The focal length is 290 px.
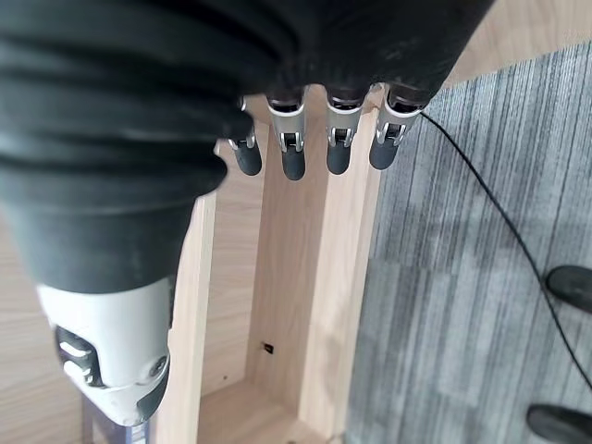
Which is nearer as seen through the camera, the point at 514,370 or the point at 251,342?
the point at 514,370

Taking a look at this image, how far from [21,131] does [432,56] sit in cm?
8.0

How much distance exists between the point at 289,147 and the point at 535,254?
1.882 feet

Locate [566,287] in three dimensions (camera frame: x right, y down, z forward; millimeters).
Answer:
(479, 84, 491)

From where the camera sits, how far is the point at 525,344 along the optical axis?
538mm

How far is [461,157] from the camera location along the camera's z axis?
592 mm

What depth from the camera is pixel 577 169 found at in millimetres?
485

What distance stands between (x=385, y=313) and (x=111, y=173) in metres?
0.731

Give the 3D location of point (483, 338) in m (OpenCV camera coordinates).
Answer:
(0.397, 0.199, 0.580)

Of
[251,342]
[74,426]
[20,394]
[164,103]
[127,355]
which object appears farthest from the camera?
[251,342]

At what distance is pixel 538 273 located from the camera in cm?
52.3

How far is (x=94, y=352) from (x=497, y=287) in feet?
2.216

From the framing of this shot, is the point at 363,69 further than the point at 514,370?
No

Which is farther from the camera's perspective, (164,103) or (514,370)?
(514,370)

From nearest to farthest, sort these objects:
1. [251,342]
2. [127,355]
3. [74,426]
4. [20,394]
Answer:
[127,355] < [20,394] < [74,426] < [251,342]

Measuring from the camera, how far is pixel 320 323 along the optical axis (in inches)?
28.68

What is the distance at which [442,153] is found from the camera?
2.011 ft

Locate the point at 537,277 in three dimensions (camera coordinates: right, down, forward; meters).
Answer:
(0.457, 0.071, 0.523)

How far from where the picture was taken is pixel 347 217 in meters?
0.677

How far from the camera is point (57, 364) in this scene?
0.558 m

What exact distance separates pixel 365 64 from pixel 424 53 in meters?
0.012

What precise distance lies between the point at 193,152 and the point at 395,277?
0.690 m

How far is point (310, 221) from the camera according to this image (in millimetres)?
734
